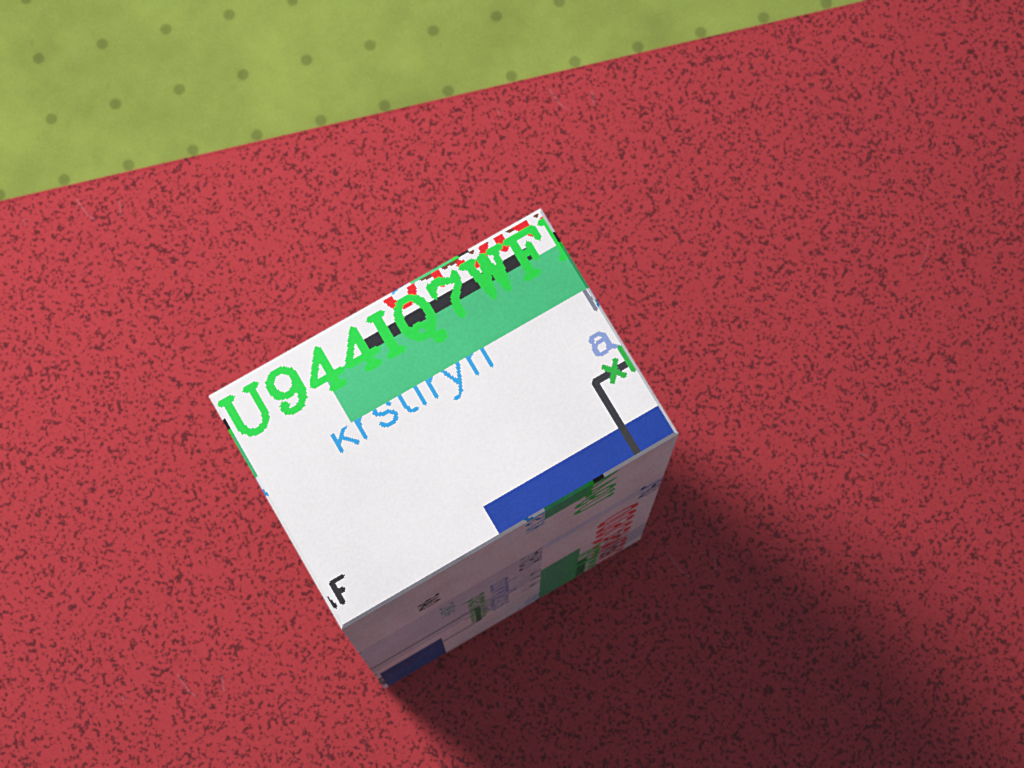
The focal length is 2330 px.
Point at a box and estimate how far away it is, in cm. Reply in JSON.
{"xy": [455, 447], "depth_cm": 55.4}
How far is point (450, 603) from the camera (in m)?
0.61
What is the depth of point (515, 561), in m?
0.61
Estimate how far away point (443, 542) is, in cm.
55.0
